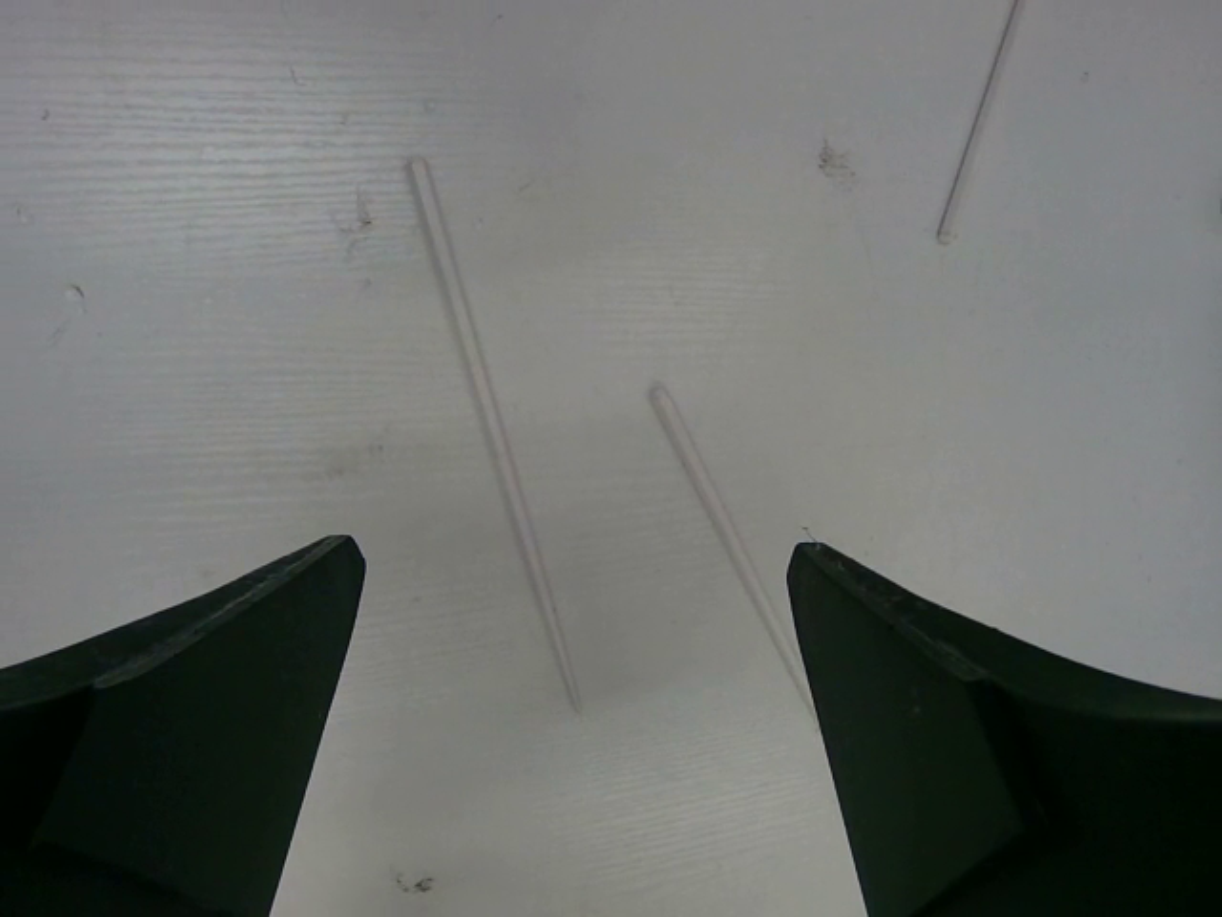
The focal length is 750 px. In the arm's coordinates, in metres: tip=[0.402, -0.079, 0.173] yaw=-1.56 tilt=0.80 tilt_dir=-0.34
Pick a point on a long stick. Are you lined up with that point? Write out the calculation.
Long stick: at (493, 430)
Going straight down, the gripper lands at: (462, 461)
Offset right in the image ≈ 0.011 m
Offset up in the image ≈ 0.012 m
Image right, in the arm's axes = (cos(yaw), sin(yaw)) = (cos(-1.56), sin(-1.56)) = (0.011, -1.000)
Image up, in the arm's axes = (-sin(yaw), cos(yaw)) = (1.000, 0.011)
Move = offset right × image right + offset up × image up = 0.011 × (0.011, -1.000) + 0.012 × (1.000, 0.011) = (0.012, -0.011) m
Goal = tip + move = (0.402, -0.079) + (0.012, -0.011) = (0.414, -0.090) m
Distance to move = √(0.012² + (-0.011)²) = 0.016 m
Lined up (within 0.02 m)? 0.016 < 0.02, so yes
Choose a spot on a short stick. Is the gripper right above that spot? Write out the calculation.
Short stick: at (722, 526)
Going straight down, the gripper lands at: (462, 461)
Offset right in the image ≈ 0.111 m
Offset up in the image ≈ -0.032 m
Image right, in the arm's axes = (cos(yaw), sin(yaw)) = (cos(-1.56), sin(-1.56)) = (0.011, -1.000)
Image up, in the arm's axes = (-sin(yaw), cos(yaw)) = (1.000, 0.011)
Move = offset right × image right + offset up × image up = 0.111 × (0.011, -1.000) + (-0.032) × (1.000, 0.011) = (-0.031, -0.111) m
Goal = tip + move = (0.402, -0.079) + (-0.031, -0.111) = (0.371, -0.190) m
Distance to move = √((-0.031)² + (-0.111)²) = 0.115 m
Lined up (within 0.02 m)? 0.115 ≥ 0.02, so no
